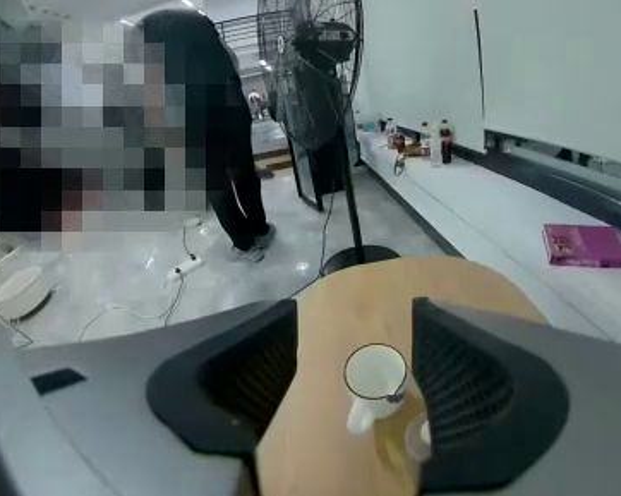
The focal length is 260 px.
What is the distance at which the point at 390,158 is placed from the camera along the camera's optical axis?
1.55m

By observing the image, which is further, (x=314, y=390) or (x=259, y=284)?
(x=259, y=284)

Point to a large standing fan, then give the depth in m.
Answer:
(321, 23), 0.660 m

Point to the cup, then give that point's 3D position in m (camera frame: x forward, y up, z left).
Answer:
[376, 373], at (0.323, -0.161, -0.078)

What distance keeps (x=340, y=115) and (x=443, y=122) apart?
67.3 cm

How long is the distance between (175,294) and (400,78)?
6.447ft

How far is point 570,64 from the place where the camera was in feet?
1.23

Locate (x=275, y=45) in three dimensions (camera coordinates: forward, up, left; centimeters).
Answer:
(73.1, 68.9, 14.8)

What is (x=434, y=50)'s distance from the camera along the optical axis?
37.87 inches

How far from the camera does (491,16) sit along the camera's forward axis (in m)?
0.54

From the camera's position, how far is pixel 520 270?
649mm

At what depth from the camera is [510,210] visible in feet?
2.49

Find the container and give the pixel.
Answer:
[416,435]

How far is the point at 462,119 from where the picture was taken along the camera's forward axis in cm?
97.8

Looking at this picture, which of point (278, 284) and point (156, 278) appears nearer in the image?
point (278, 284)

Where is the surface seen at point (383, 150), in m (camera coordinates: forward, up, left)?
(1.704, 0.685, -0.516)

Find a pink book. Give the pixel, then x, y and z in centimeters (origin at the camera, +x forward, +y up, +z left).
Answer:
(589,244), at (46.7, -4.3, -71.5)

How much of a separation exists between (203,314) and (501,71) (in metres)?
1.67

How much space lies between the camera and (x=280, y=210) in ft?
6.96

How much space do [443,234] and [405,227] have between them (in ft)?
1.20

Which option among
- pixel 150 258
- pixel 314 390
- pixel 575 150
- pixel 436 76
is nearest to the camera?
pixel 314 390

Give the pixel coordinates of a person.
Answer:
[210, 134]
